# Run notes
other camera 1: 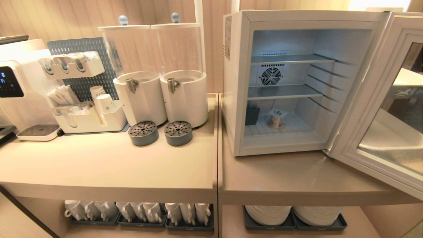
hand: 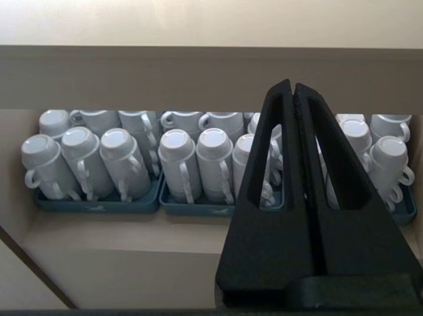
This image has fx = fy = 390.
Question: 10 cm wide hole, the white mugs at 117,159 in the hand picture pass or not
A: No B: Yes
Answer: B

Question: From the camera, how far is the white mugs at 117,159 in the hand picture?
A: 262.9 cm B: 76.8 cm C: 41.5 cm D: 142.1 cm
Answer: B

